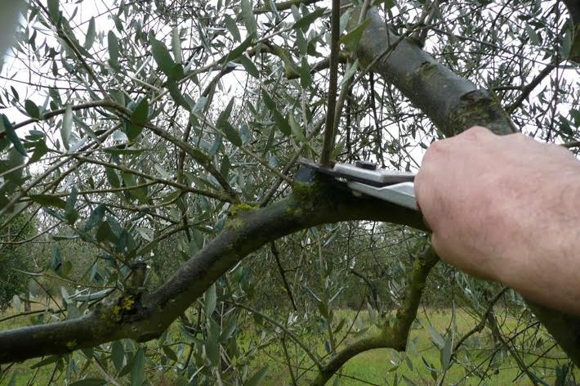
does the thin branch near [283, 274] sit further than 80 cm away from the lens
yes
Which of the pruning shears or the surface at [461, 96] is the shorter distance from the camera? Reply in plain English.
Looking at the pruning shears and the surface at [461, 96], the camera sits closer to the pruning shears.
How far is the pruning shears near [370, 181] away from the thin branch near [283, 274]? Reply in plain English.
Straight-line distance, the pruning shears near [370, 181] to the thin branch near [283, 274]: 42.4 cm.
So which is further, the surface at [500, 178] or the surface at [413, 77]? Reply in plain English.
Comparing the surface at [500, 178] with the surface at [413, 77], the object at greater depth is the surface at [413, 77].
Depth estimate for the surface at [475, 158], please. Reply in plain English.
The surface at [475, 158] lies at roughly 73.5 cm from the camera.
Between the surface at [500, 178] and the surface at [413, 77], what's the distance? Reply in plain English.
The surface at [413, 77] lies at a distance from the surface at [500, 178] of about 40.3 cm.
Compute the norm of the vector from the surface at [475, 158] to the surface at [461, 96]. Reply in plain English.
From the surface at [475, 158] to the surface at [461, 96] it is 26.6 cm.
